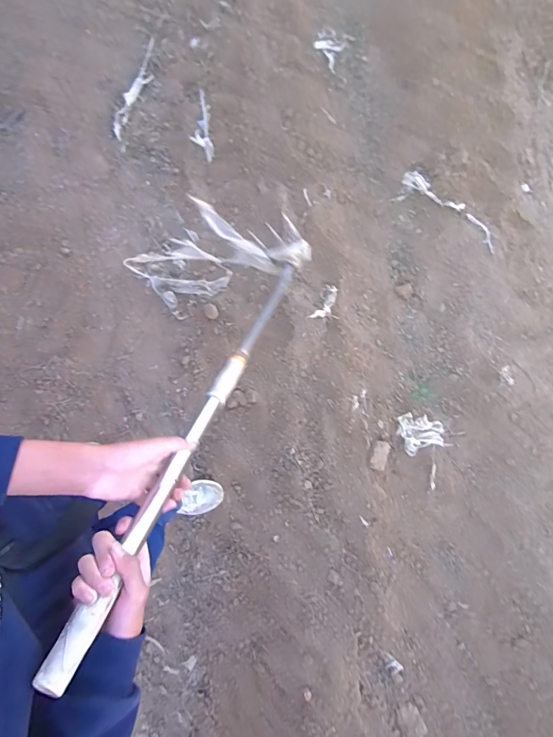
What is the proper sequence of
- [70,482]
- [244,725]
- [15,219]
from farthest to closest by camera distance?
[15,219] → [244,725] → [70,482]

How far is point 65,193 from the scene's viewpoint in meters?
1.432

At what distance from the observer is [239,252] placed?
1.130 metres

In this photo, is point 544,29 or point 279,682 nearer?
point 279,682

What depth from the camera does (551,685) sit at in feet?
3.777

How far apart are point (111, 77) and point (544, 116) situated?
5.784 feet

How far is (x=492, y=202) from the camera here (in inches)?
59.12

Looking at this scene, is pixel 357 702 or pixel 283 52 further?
pixel 283 52

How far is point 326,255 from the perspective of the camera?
144.9cm

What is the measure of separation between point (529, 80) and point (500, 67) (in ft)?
0.466

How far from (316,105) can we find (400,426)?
50.96 inches

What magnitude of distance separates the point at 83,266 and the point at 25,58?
0.897m

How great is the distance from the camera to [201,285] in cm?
141.2

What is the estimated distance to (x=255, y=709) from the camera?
1.102 m

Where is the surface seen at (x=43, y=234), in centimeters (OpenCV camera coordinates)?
(-80.9, -46.6, 137.8)

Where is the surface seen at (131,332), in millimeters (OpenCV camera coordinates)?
(-498, -125, 1363)

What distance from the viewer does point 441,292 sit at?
4.809ft

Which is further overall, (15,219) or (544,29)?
(544,29)

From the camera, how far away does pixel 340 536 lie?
48.64 inches

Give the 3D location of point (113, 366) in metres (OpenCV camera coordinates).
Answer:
(-0.540, -0.006, 1.313)

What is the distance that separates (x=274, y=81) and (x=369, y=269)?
85.6cm

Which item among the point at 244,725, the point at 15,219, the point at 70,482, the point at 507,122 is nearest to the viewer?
the point at 70,482

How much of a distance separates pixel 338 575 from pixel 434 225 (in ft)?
4.227
